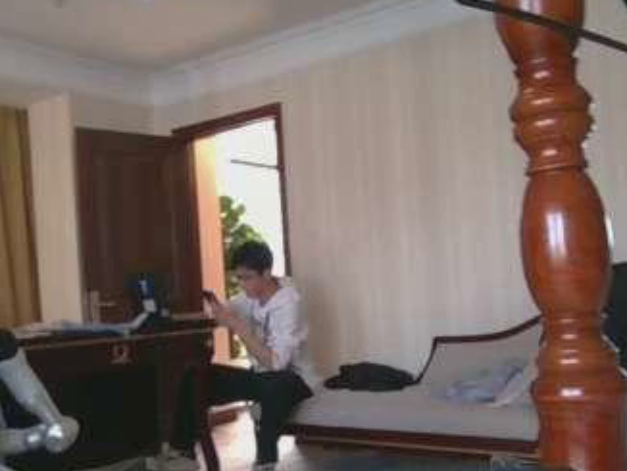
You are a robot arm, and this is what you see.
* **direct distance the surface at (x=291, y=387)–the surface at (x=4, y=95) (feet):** 8.8
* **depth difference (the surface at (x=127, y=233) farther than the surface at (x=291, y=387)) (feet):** 4.2
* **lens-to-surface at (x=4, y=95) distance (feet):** 15.4
